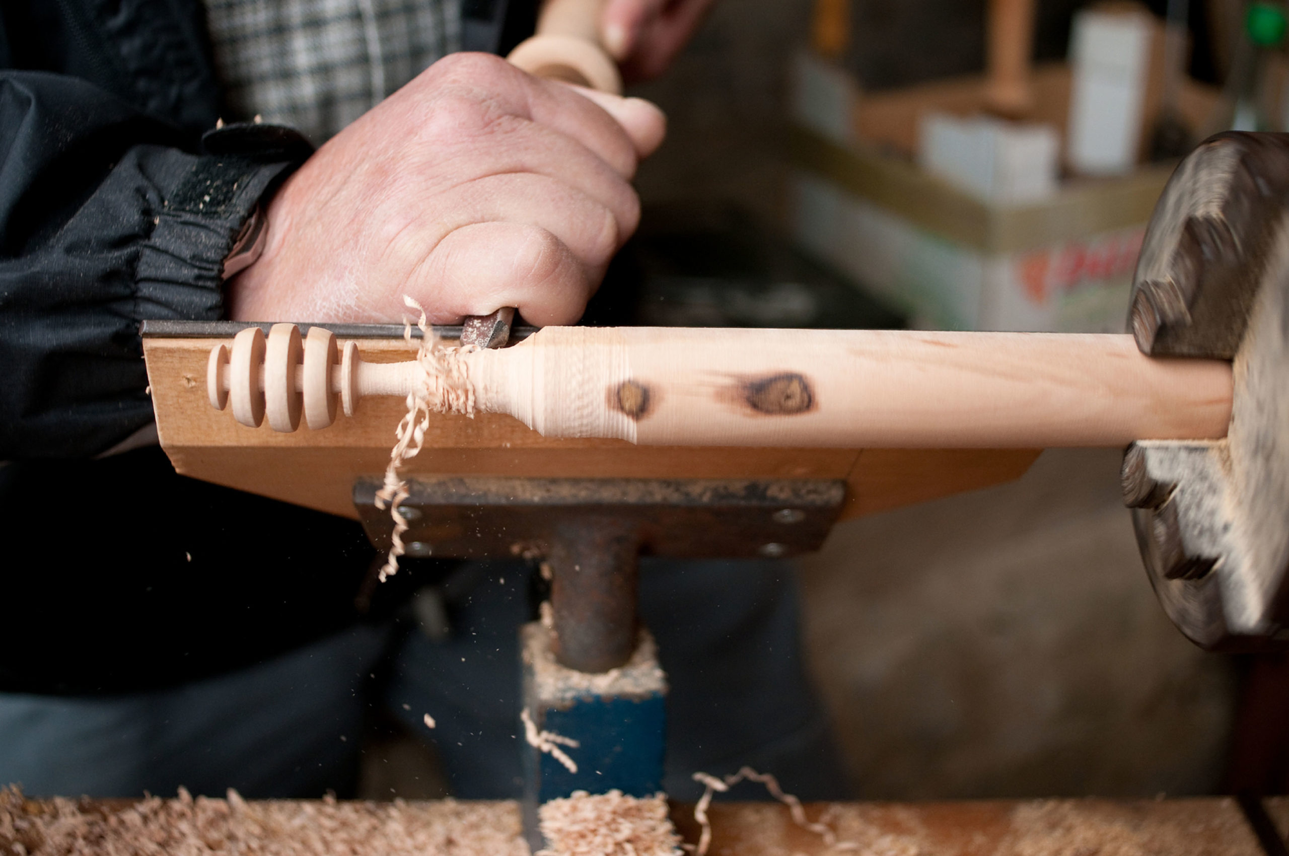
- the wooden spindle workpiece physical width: 1.1 inches
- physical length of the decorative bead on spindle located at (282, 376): 1.1 inches
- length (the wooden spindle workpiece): 10.2 inches
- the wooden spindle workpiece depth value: 12.1 inches
